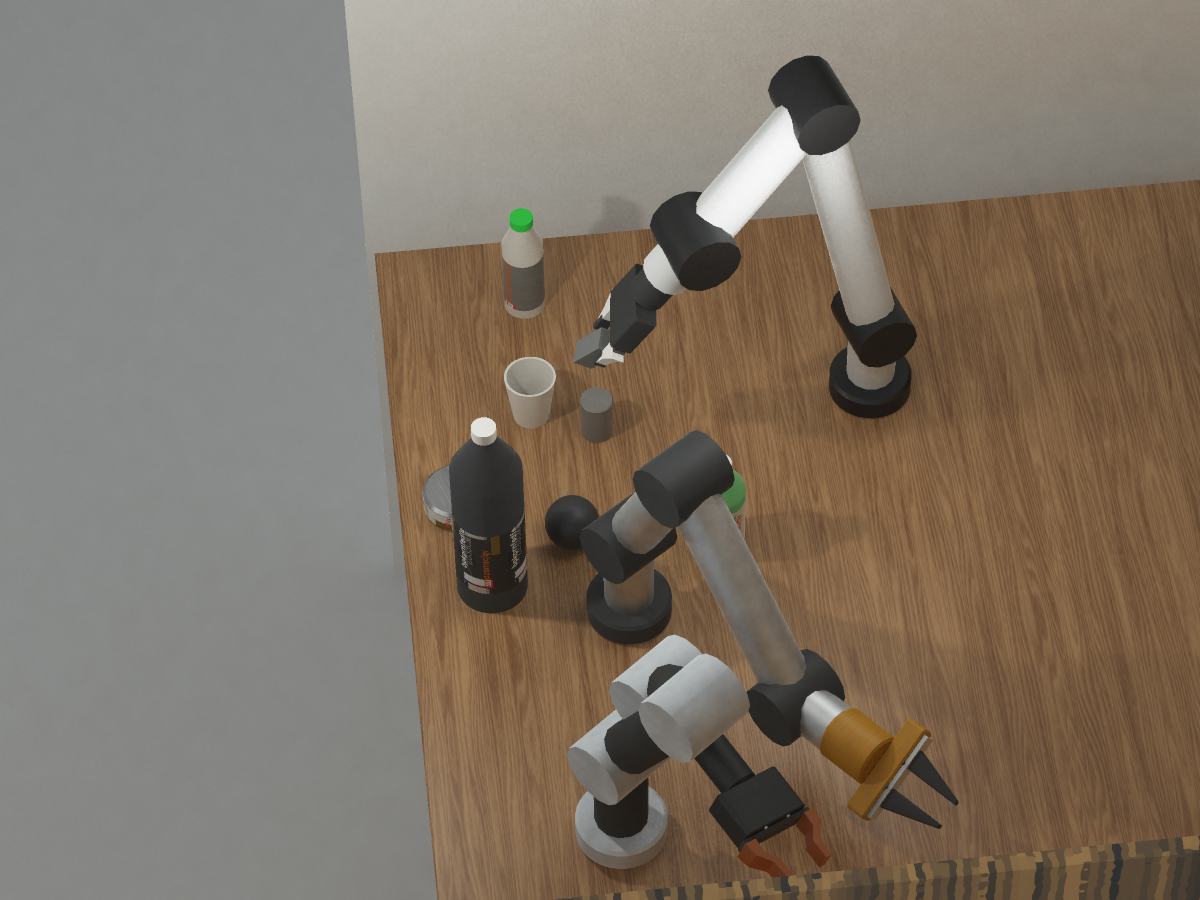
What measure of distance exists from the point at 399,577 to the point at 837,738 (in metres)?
1.541

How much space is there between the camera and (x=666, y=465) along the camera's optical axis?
4668 mm

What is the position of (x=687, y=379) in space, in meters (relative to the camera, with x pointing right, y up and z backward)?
(0.113, 0.091, -5.258)

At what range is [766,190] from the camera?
4.767m

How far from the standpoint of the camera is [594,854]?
478.5 centimetres

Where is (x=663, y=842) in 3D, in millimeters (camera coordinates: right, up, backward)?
(75, -462, -4803)

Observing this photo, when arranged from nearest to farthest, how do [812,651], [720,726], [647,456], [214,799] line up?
[720,726], [812,651], [647,456], [214,799]

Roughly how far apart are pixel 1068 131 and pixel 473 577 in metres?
1.121

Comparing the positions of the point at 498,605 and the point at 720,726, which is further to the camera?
the point at 498,605

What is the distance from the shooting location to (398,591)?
20.047 ft

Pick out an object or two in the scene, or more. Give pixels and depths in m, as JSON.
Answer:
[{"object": "bottle", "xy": [488, 521], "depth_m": 4.884}]

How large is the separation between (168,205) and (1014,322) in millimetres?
1801

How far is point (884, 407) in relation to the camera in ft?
17.046

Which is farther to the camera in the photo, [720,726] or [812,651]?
[812,651]

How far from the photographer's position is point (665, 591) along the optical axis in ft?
16.415

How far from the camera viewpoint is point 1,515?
621.0 cm

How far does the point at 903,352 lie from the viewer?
513.9 centimetres

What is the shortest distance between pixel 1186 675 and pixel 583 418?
825 mm
